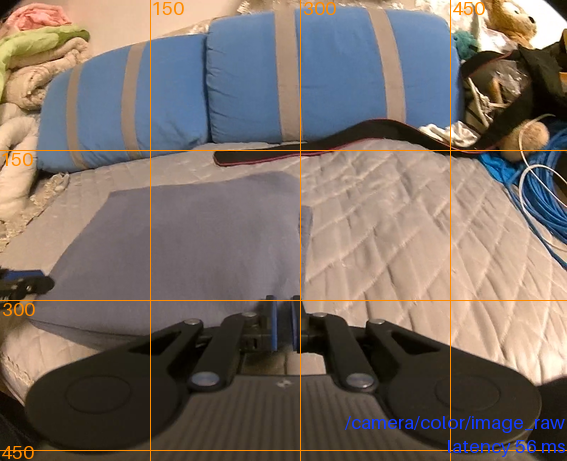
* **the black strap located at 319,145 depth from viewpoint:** 47 cm
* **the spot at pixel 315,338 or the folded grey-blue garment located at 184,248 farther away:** The folded grey-blue garment located at 184,248
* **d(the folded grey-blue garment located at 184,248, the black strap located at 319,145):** 37 cm
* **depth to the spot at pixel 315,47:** 43 cm
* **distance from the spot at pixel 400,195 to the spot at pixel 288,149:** 24 cm
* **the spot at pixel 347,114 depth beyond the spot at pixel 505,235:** 24 cm
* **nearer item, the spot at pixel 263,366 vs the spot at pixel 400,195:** The spot at pixel 263,366
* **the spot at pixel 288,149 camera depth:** 48 cm
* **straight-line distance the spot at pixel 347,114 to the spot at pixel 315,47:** 16 cm
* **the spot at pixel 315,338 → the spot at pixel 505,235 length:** 31 cm
